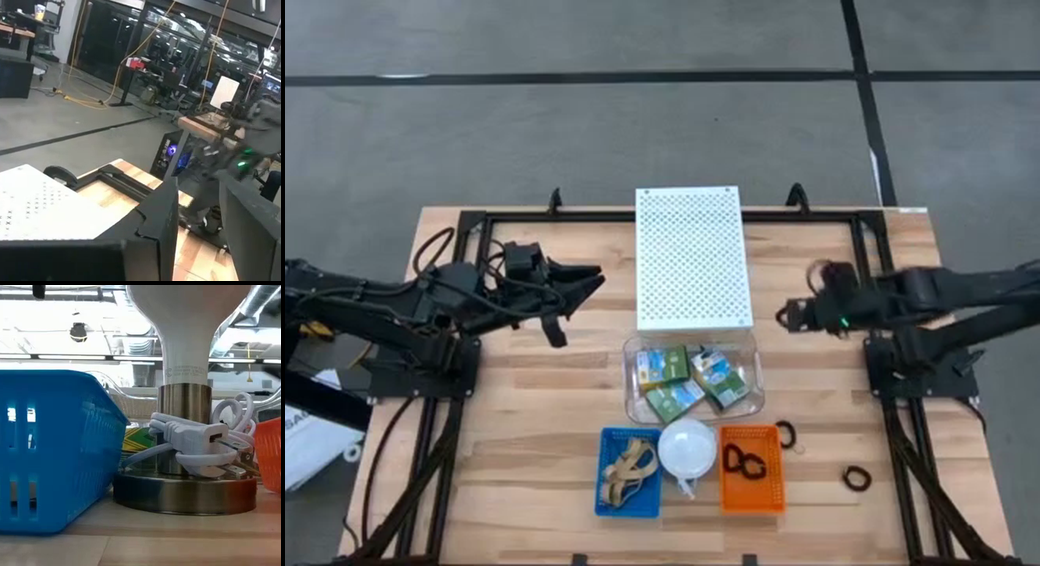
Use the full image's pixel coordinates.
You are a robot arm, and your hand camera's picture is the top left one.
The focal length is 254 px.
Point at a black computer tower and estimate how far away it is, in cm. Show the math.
Location: (9, 75)
Edge pixels: (4, 97), (10, 56)
Size in the image = sqrt((10 - 4)^2 + (97 - 56)^2) = 41 px
Real size: about 53.8 cm
Depth = focal length * real size / size in the image = 254 * 53.8 / 41 = 333.3 cm
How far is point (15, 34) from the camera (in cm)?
356.4
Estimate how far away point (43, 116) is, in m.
3.26
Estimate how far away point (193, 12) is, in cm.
433.5
